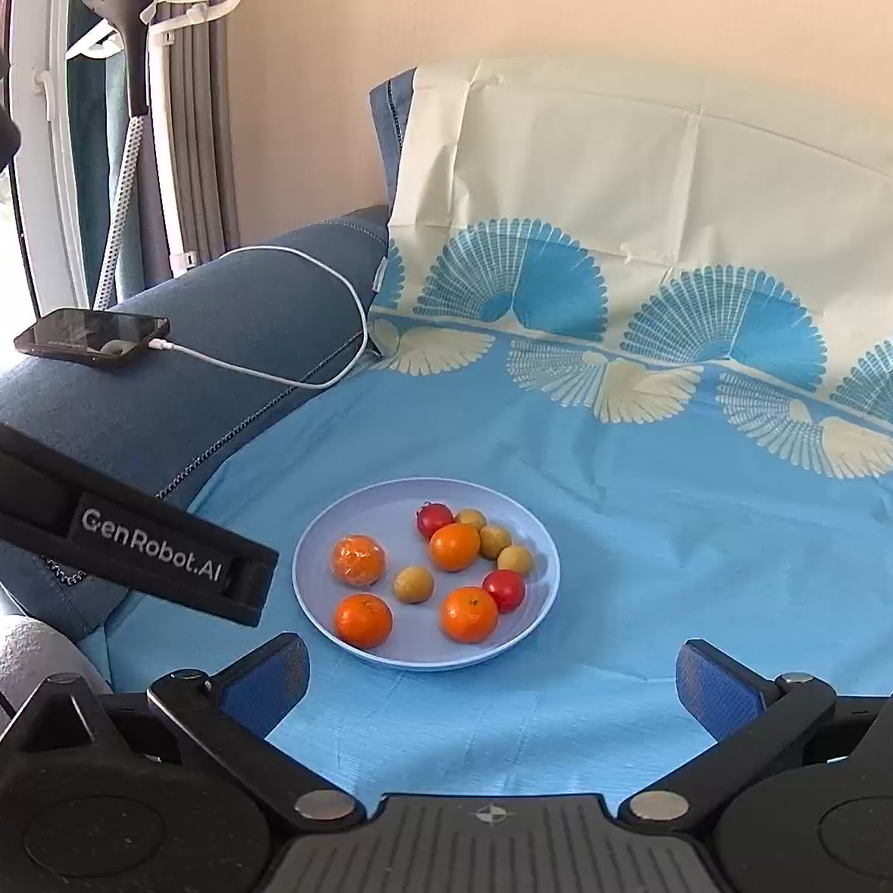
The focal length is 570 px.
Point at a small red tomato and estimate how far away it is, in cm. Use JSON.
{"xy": [505, 586], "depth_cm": 39.5}
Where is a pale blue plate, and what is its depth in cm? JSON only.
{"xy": [383, 510], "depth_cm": 46.8}
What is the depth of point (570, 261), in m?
0.68
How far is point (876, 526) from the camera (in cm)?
49.0
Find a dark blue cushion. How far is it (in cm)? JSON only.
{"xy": [160, 422], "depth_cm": 41.4}
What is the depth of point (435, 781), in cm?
29.6
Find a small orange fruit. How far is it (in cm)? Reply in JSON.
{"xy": [467, 610], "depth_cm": 37.0}
